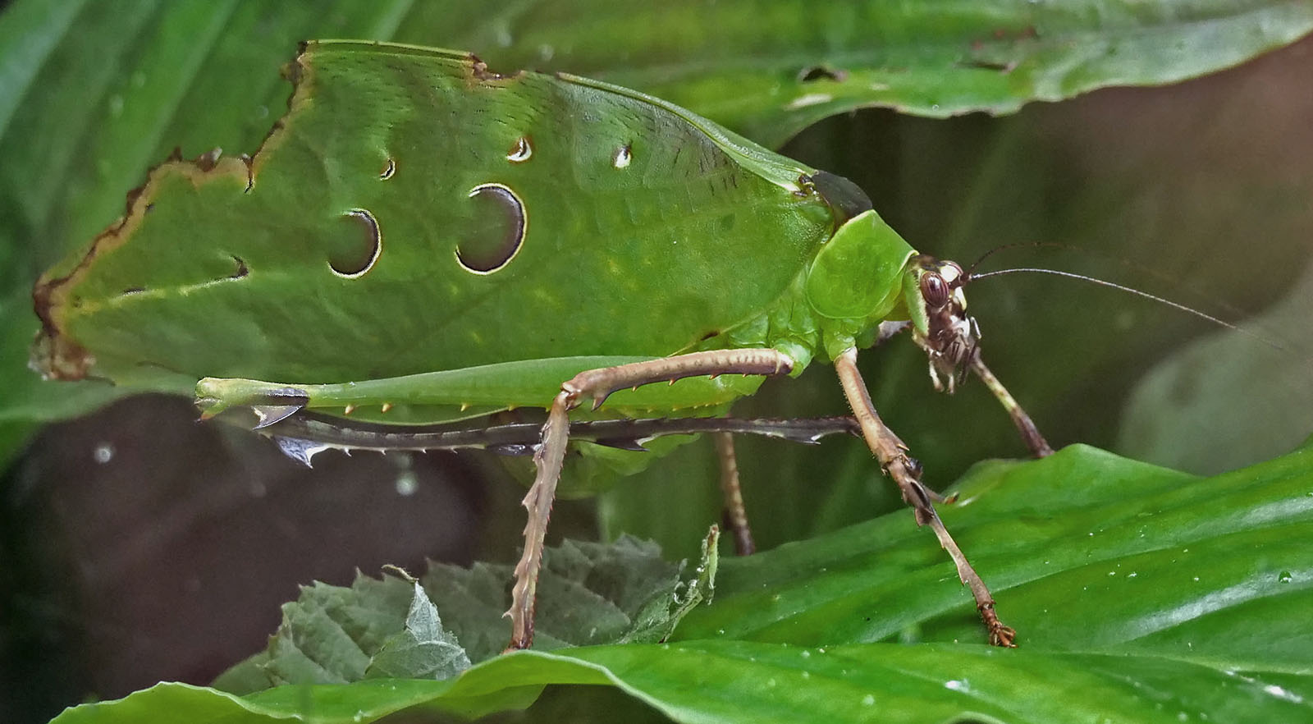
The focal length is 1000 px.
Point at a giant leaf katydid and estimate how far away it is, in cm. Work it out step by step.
Pixel: (499, 269)
Edge pixels: (43, 277), (964, 301)
Apparent span = √((964 − 43)² + (301 − 277)²) = 921 px
Actual span ≈ 7.5 cm
Distance from the camera = focal length × actual span ÷ apparent span = 1000 × 7.5 ÷ 921 = 8.1 cm
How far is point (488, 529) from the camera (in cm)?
8.8
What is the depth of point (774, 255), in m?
0.086
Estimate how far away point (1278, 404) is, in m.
0.094
